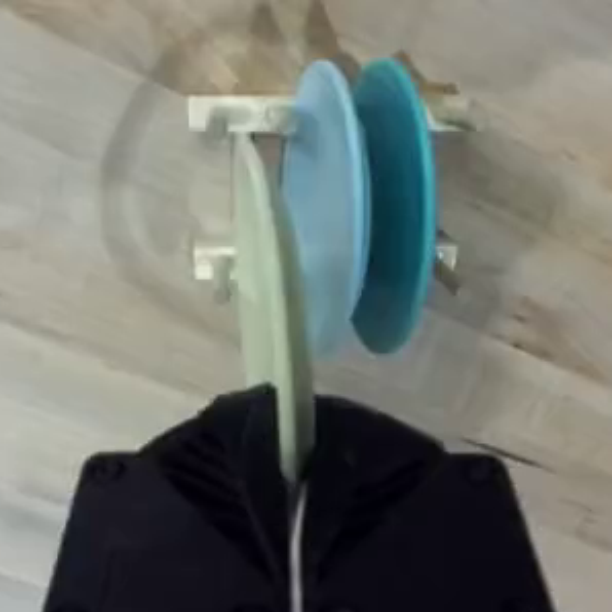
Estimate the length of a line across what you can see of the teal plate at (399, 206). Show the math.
Real span ~ 10.3 cm
Edge pixels: (394, 60), (394, 350)
Span in the image = 350 - 60 = 290 px
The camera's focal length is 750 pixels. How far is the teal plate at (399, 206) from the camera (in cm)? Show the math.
Depth = focal length * real span / span in the image = 750 * 10.3 / 290 = 26.6 cm
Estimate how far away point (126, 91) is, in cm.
33.7
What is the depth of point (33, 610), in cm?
43.8
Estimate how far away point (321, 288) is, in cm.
28.7
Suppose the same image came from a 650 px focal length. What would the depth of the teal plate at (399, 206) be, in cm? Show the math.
Depth = focal length * real span / span in the image = 650 * 10.3 / 290 = 23.1 cm
